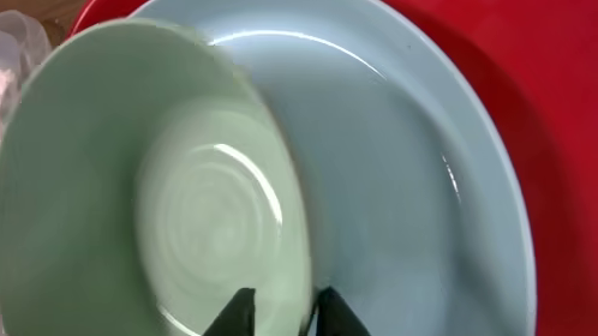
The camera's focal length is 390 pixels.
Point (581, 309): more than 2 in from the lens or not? yep
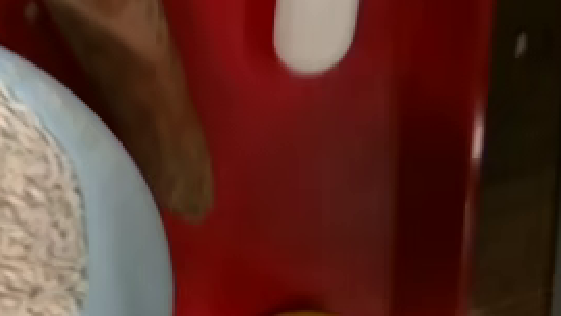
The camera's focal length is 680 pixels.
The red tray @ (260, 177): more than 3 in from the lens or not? yep
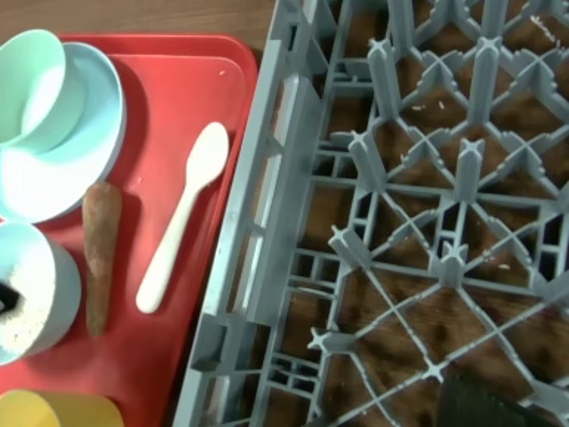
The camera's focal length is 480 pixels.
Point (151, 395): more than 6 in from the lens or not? yep
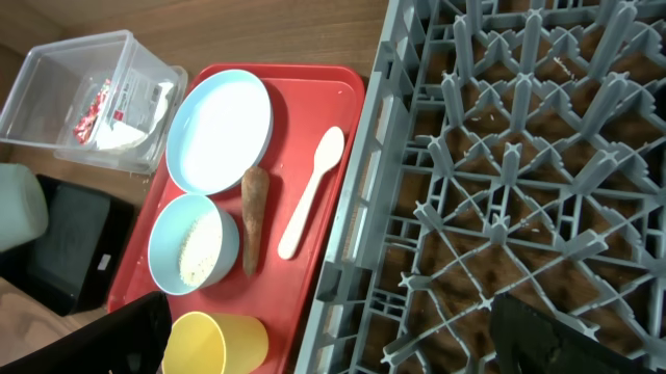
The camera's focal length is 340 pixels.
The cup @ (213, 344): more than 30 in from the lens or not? nope
